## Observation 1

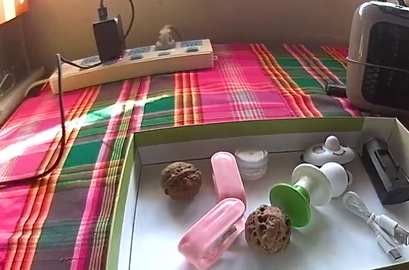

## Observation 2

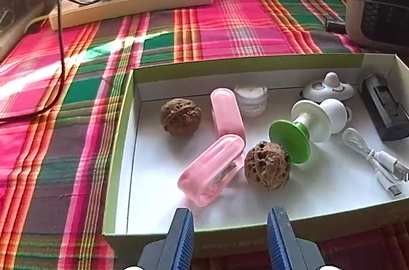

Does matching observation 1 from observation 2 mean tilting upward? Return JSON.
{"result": "yes"}
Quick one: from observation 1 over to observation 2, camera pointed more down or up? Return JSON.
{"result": "down"}
